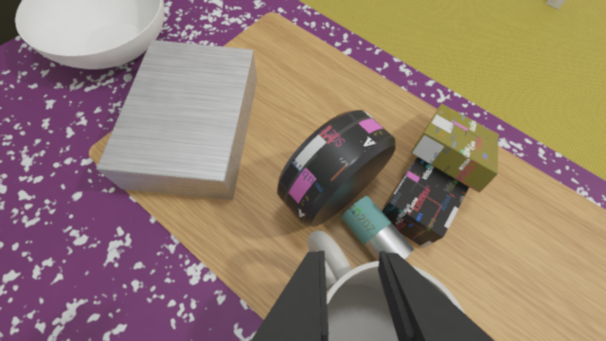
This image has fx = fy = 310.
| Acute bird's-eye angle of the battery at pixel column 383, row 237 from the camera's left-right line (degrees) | 53 |
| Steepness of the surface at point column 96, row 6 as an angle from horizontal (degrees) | 40 |
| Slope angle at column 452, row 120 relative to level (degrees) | 29 |
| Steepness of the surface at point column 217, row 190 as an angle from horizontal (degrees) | 90 |
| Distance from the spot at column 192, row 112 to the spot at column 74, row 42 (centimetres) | 18 |
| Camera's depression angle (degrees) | 64 |
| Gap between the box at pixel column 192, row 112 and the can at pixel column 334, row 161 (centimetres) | 4 |
